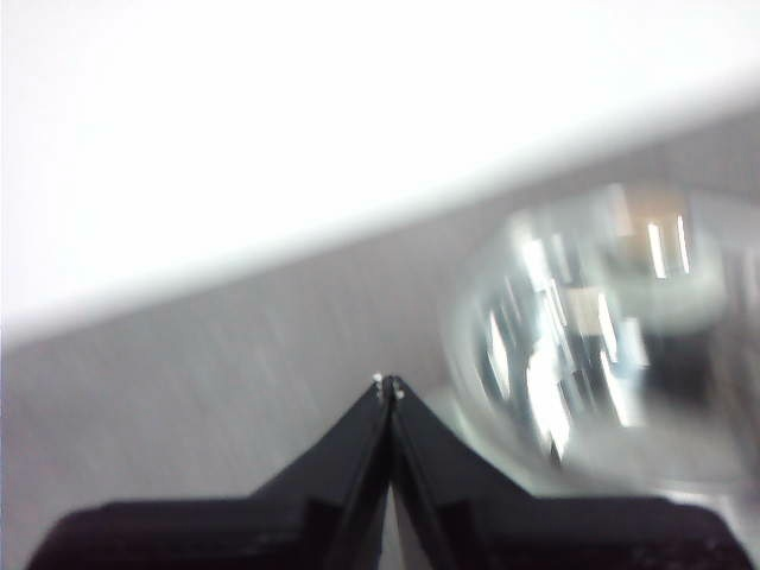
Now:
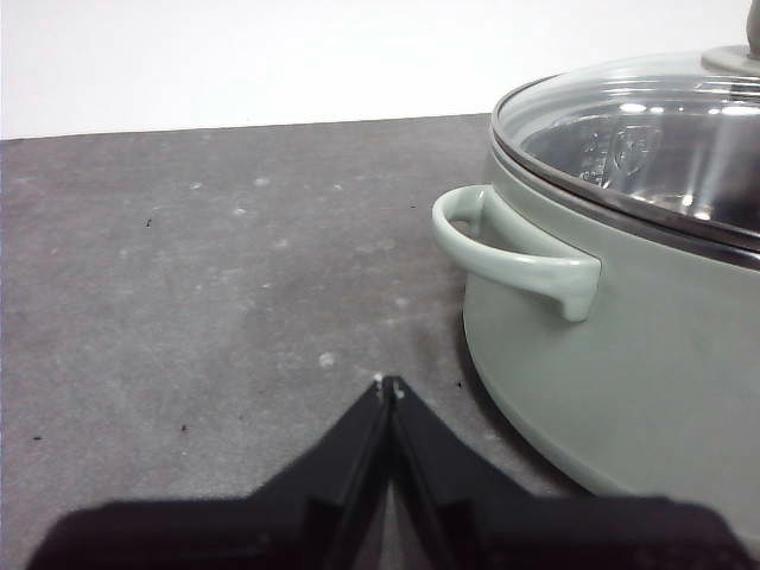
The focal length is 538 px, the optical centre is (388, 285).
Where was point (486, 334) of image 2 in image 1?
hidden
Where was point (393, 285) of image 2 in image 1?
hidden
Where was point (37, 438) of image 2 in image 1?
out of view
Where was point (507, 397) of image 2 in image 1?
hidden
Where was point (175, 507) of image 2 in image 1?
on the gripper
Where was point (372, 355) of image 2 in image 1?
hidden
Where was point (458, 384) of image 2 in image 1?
hidden
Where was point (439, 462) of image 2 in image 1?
on the gripper
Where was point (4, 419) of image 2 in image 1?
out of view
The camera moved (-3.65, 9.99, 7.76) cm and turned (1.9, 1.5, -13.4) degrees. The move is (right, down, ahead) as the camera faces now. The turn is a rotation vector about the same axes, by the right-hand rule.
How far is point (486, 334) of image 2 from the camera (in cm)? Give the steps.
In image 1: hidden, so can't triangulate
Estimated depth ≈ 23.0 cm
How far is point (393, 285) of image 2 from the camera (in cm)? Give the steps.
In image 1: hidden, so can't triangulate
Estimated depth ≈ 38.8 cm
